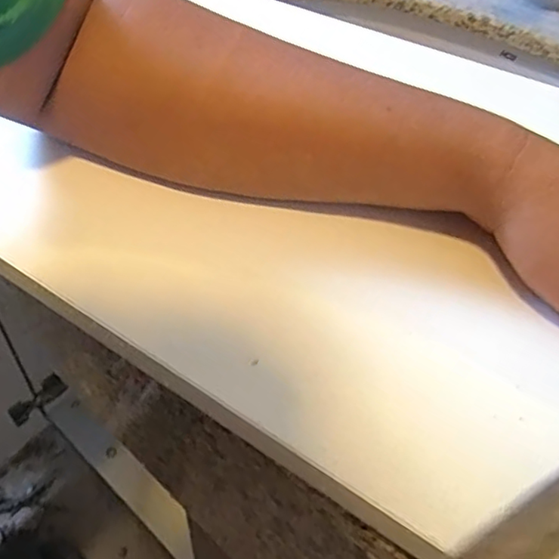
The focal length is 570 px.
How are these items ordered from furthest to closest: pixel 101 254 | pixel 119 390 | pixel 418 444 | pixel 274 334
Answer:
1. pixel 119 390
2. pixel 101 254
3. pixel 274 334
4. pixel 418 444

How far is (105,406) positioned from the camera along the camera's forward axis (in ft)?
1.522

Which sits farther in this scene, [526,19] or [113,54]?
[526,19]

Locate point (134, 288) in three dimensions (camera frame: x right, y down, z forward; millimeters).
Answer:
(-68, 3, 265)

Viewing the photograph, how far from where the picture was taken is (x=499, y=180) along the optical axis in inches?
9.39

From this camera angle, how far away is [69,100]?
10.86 inches

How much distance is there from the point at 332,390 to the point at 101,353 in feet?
0.672

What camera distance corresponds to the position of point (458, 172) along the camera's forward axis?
244 millimetres

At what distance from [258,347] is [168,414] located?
0.133 meters

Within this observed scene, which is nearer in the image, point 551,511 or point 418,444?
point 551,511

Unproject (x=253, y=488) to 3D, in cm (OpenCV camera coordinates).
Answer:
(-1.5, 10.9, 31.7)

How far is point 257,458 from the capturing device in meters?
0.280

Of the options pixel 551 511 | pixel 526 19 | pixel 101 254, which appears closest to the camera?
pixel 551 511

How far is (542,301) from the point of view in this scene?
0.853ft

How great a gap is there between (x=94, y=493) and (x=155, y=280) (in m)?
0.949

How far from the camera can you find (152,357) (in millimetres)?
242

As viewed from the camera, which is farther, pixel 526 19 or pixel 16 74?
pixel 526 19

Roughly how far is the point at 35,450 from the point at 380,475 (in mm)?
1108

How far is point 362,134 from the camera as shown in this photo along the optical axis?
247 millimetres

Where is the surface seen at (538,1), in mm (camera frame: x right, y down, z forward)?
(266, -287, 564)

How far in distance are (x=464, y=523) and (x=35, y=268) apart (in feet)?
0.681

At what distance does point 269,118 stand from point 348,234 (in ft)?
0.242

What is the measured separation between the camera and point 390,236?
289 mm
